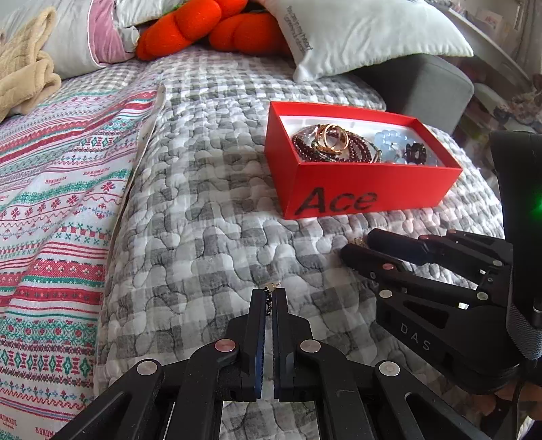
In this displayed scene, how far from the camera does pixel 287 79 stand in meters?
0.43

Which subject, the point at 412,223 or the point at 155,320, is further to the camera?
the point at 412,223

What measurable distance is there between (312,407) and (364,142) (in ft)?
0.71

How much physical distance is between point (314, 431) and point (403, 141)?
27.0cm

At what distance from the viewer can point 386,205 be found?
21.4 cm

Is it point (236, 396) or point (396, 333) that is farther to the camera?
point (396, 333)

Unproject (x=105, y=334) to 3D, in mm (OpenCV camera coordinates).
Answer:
(-126, 81, 144)

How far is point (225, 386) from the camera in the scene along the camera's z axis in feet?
0.21

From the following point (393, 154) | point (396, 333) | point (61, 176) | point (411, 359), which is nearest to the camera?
point (396, 333)

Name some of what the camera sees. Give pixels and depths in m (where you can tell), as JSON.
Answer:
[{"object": "small black-beaded earring", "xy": [269, 301]}, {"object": "grey checked quilt", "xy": [210, 209], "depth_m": 0.195}, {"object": "striped patterned blanket", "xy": [51, 209]}]

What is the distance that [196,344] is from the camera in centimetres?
13.1

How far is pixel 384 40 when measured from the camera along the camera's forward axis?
0.33 m

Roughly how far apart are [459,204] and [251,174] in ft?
0.84

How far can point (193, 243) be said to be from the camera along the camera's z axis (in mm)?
175

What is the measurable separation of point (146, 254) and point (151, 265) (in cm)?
1.2

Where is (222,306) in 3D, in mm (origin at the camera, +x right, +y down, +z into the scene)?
(-31, 49, 148)

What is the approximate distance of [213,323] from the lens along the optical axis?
0.14 m

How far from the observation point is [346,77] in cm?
49.1
